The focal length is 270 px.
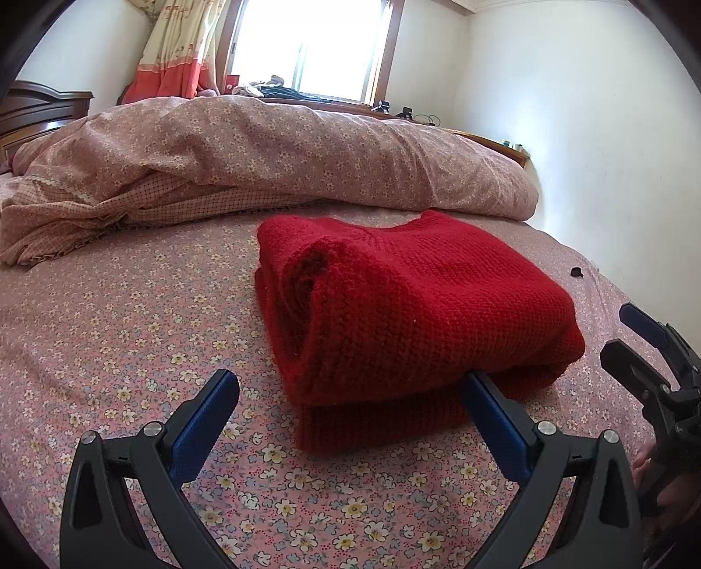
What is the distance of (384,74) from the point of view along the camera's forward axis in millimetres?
1922

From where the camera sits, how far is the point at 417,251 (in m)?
0.162

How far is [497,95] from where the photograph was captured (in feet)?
5.296

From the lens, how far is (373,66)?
191.0cm

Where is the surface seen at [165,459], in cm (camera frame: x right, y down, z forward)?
(-5.3, 4.7, 5.2)

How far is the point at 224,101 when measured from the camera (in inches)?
10.74

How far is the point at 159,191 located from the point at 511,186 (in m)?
0.764

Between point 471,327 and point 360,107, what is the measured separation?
258.3cm

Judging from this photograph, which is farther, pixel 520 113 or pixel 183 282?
pixel 520 113

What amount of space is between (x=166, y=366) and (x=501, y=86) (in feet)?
8.920

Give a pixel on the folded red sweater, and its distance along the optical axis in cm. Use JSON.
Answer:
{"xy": [407, 301], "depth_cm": 9.2}

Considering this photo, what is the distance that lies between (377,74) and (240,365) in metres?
2.785

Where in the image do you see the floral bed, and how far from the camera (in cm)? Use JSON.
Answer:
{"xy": [131, 315], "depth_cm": 17.0}

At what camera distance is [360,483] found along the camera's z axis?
110 mm

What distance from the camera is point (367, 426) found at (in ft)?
0.387

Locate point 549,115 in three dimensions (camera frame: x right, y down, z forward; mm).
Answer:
(1429, -1283, 1203)

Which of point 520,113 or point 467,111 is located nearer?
point 520,113

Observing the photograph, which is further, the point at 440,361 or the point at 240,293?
the point at 240,293

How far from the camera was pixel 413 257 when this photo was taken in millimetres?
155
